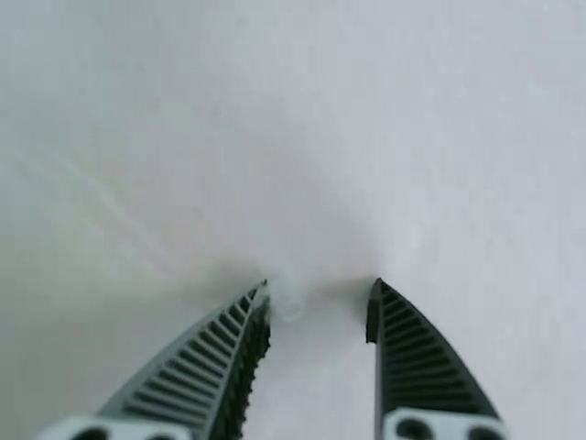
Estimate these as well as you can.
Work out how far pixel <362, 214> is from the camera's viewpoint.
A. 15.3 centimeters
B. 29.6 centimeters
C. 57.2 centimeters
A

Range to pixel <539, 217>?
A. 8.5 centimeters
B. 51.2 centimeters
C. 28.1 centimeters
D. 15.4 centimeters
D

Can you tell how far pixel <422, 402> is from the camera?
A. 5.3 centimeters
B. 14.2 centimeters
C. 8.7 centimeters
C

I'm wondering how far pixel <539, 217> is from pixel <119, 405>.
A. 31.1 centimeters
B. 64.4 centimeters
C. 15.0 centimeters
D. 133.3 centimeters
C

